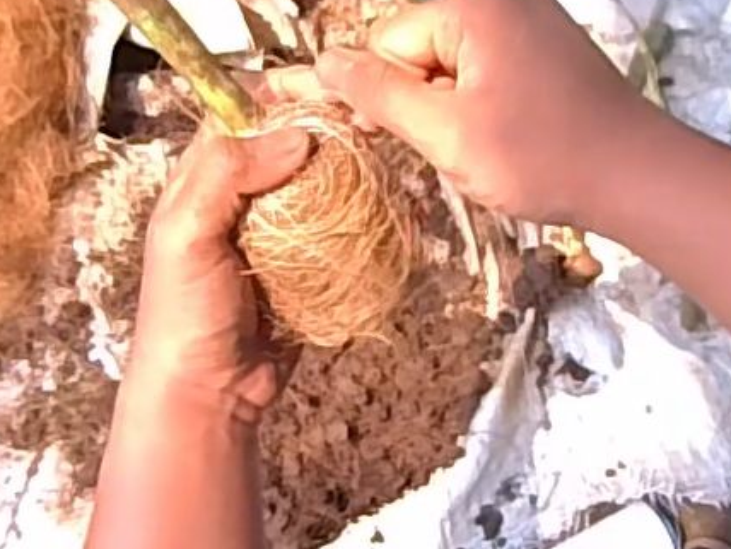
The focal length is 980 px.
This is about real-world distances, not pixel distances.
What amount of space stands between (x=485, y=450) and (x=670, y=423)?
0.525 ft

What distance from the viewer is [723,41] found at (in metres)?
0.944

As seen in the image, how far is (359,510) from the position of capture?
29.84 inches

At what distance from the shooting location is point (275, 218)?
36.0cm

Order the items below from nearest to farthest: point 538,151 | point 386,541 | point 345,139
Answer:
point 538,151, point 345,139, point 386,541

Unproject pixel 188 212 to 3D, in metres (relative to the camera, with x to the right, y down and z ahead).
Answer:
(-0.063, -0.022, 0.351)

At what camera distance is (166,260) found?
35.7cm

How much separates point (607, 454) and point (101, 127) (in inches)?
20.13

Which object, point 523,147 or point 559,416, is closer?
point 523,147

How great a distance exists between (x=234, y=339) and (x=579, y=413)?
0.499 meters

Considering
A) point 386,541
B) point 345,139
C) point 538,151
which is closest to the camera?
point 538,151

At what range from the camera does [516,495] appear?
0.774 metres

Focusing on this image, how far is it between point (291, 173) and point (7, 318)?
0.514 m

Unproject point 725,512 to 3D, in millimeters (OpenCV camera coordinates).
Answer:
(284, 188, 759)

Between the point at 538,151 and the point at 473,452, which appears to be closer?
the point at 538,151

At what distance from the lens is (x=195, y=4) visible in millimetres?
876

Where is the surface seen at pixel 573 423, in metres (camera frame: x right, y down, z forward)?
(0.173, 0.124, 0.808)

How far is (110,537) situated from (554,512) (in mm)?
471

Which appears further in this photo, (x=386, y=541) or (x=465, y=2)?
(x=386, y=541)

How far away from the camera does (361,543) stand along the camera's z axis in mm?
752

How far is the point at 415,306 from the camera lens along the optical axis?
83.2cm

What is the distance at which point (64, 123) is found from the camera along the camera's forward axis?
32.64 inches

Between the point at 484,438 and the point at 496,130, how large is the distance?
0.476m
